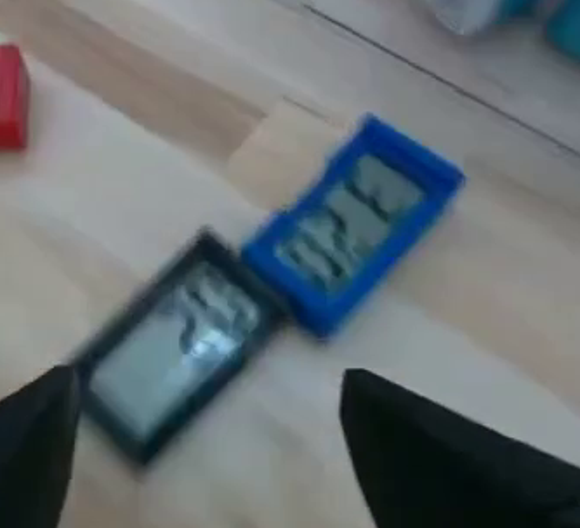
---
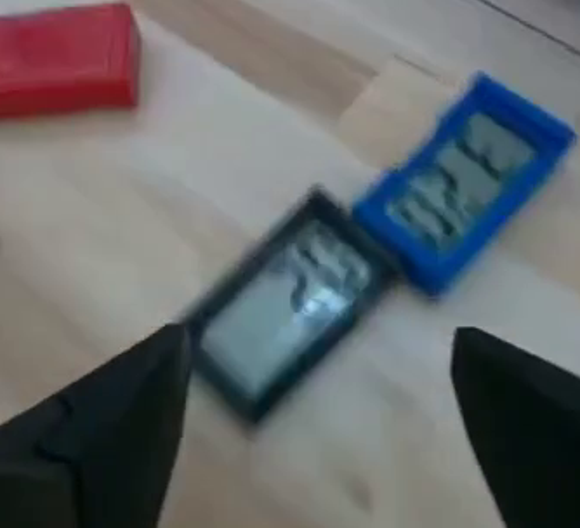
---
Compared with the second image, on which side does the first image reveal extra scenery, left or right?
Right.

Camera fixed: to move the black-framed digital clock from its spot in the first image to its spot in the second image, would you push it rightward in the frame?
Yes.

